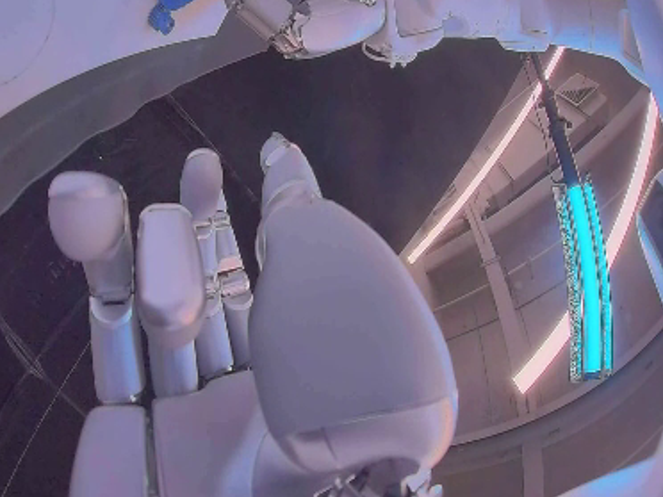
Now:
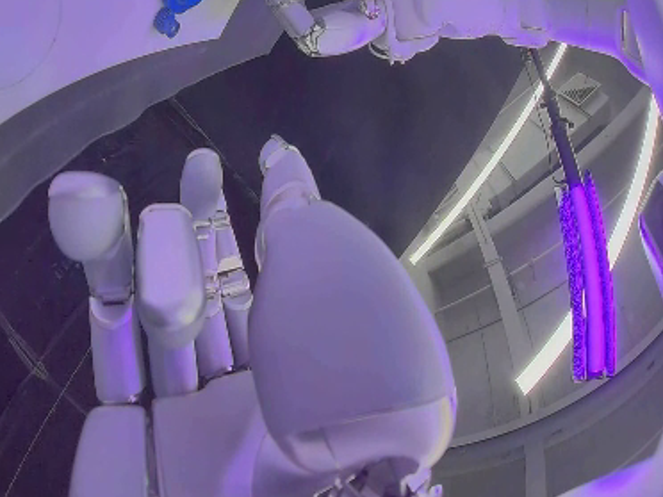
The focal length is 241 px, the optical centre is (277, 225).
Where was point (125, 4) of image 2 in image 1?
[119, 1]
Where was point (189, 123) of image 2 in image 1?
[187, 121]
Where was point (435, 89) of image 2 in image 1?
[433, 88]
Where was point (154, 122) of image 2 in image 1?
[151, 119]
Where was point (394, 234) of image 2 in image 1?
[392, 233]
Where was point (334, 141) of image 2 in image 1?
[331, 140]
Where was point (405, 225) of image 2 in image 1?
[403, 224]
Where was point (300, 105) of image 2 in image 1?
[297, 104]
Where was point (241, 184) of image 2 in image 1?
[239, 183]
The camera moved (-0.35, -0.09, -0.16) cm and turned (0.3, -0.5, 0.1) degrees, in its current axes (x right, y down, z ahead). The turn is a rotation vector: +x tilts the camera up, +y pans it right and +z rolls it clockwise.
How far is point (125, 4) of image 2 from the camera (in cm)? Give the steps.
Match in image 1: (119, 1)
Lens distortion: too large to triangulate
Depth ≈ 14.1 cm
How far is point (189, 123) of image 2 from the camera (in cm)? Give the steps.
Match in image 1: (187, 121)
Lens distortion: too large to triangulate
Depth ≈ 89.7 cm
